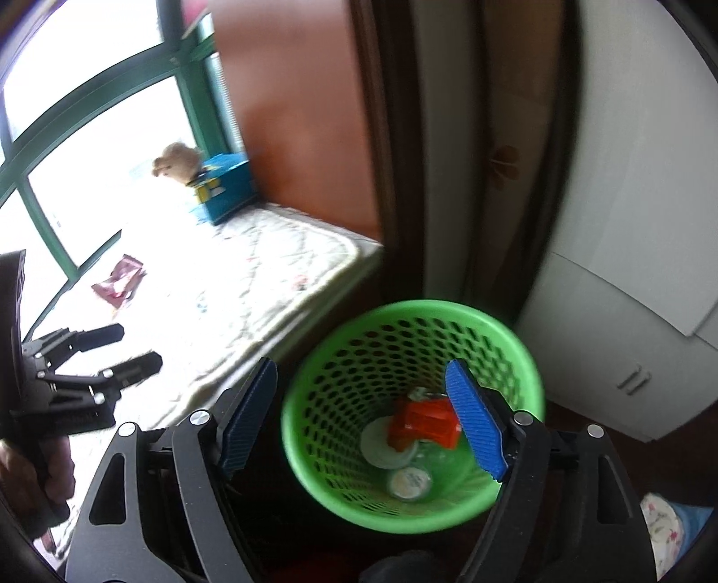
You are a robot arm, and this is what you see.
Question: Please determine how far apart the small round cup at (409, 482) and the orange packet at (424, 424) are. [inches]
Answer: approximately 4.0 inches

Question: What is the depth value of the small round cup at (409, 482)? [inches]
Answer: approximately 13.6 inches

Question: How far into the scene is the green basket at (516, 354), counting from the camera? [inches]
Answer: approximately 10.2 inches

